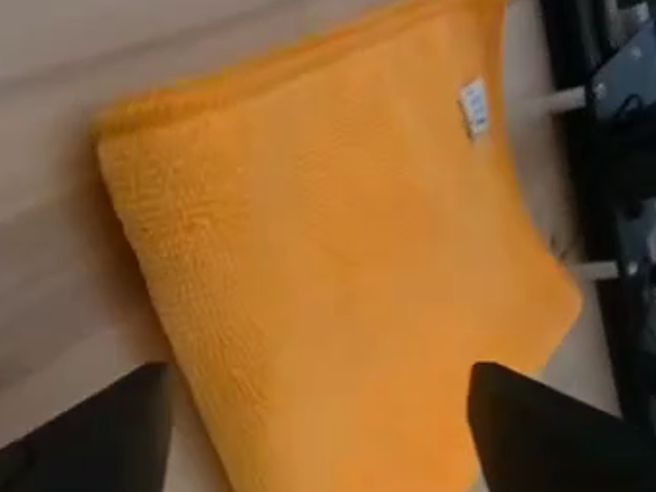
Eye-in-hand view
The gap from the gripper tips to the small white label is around 7.3 inches.
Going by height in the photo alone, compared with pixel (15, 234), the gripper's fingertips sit lower.
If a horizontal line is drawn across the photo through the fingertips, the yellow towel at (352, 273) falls above it.
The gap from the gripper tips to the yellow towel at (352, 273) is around 3.0 inches.
